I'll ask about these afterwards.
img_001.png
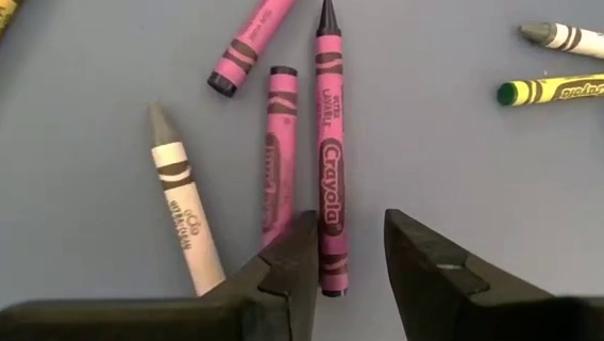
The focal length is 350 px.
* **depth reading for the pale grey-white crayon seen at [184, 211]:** 0.10 m.
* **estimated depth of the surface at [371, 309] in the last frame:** 0.11 m.
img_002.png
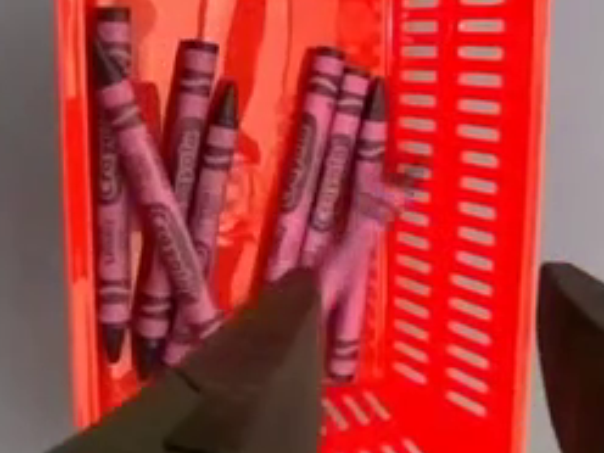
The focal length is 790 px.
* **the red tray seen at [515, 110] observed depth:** 0.20 m.
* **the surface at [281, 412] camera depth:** 0.07 m.
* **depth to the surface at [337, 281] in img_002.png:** 0.23 m.
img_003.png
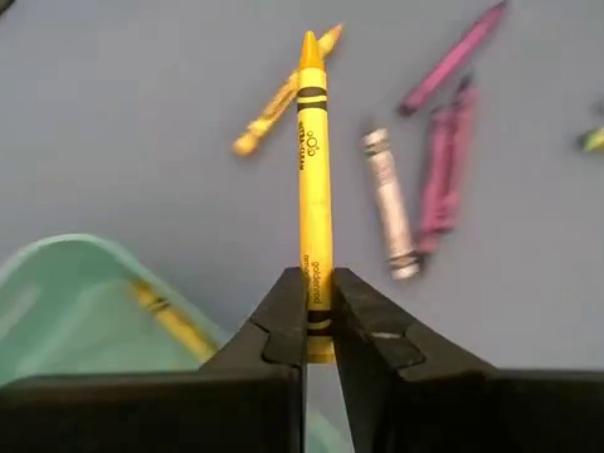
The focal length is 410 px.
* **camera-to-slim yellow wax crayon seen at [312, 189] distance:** 0.11 m.
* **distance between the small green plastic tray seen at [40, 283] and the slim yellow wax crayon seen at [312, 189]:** 0.13 m.
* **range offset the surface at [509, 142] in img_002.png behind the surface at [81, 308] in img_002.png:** 0.04 m.
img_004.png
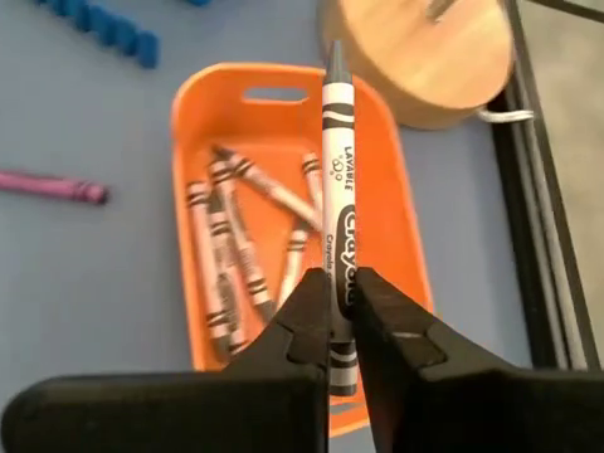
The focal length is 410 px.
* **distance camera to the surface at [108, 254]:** 0.20 m.
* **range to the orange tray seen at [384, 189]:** 0.21 m.
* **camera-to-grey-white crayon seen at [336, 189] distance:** 0.10 m.
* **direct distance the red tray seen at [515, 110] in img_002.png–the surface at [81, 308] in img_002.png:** 0.11 m.
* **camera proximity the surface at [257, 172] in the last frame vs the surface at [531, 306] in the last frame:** The surface at [257, 172] in the last frame.
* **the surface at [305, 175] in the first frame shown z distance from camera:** 0.11 m.
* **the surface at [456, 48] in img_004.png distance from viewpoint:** 0.27 m.
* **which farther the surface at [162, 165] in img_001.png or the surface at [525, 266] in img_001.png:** The surface at [525, 266] in img_001.png.
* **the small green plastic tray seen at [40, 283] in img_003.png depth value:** 0.17 m.
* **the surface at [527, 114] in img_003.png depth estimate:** 0.24 m.
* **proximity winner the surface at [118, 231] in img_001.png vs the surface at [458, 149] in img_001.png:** The surface at [118, 231] in img_001.png.
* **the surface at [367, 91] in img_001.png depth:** 0.11 m.
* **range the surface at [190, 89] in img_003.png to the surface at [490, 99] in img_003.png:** 0.17 m.
